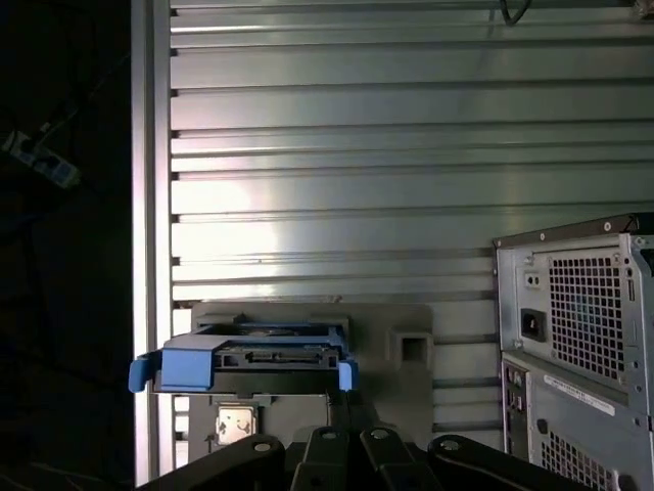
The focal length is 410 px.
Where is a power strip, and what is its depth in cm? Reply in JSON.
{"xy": [42, 161], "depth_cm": 119.5}
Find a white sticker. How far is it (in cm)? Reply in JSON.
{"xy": [557, 384], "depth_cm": 27.3}
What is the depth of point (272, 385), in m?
0.214
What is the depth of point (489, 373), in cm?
36.9
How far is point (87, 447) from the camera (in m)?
1.174
